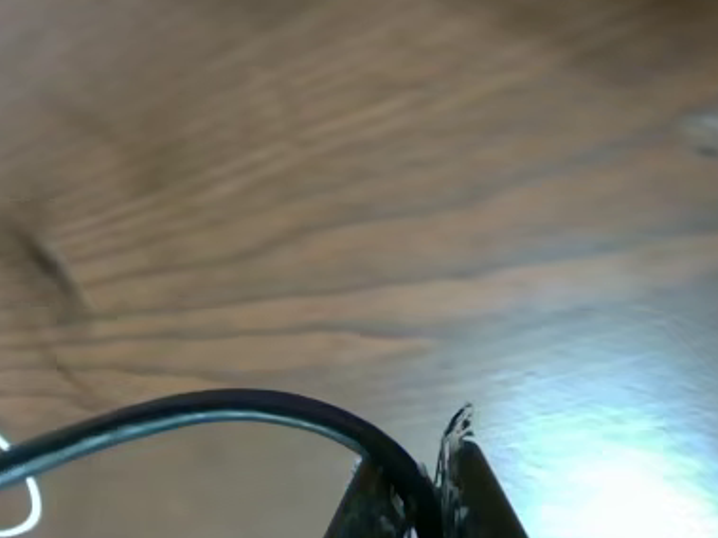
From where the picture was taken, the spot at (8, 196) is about 31.8 centimetres away.
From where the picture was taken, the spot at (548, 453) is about 21.3 centimetres away.
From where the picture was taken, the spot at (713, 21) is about 16.6 centimetres away.
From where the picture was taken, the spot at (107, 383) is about 31.2 centimetres away.
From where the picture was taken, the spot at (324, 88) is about 22.6 centimetres away.
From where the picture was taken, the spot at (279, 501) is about 27.6 centimetres away.
